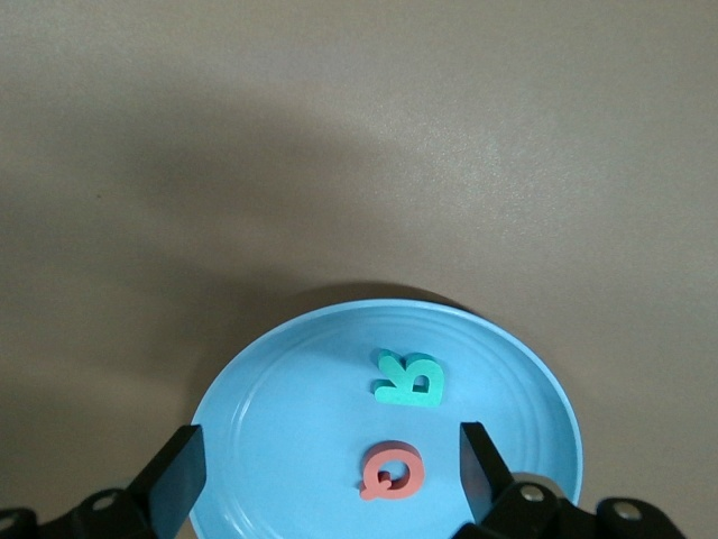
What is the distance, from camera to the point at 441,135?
19.5cm

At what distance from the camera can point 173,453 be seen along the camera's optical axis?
12.7 cm

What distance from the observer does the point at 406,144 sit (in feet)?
0.643

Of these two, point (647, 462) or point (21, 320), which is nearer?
point (21, 320)

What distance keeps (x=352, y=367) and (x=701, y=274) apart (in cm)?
17.9

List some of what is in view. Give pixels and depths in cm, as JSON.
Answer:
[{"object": "blue plate", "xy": [281, 414], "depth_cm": 22.2}]

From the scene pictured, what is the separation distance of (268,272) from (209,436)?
0.086m

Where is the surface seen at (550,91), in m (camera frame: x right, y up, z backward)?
(0.084, 0.080, -0.191)

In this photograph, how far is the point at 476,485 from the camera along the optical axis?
0.417ft

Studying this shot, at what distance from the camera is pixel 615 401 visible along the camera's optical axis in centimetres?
22.9

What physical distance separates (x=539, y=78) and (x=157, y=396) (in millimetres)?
240

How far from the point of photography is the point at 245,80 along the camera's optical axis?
7.41 inches

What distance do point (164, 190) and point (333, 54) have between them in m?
0.098

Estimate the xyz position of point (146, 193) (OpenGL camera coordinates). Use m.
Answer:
(-0.099, 0.036, -0.199)

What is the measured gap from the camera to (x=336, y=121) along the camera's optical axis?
19.3cm

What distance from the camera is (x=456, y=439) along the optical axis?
0.752ft

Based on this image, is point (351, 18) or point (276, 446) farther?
point (276, 446)

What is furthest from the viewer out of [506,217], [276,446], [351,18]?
[276,446]
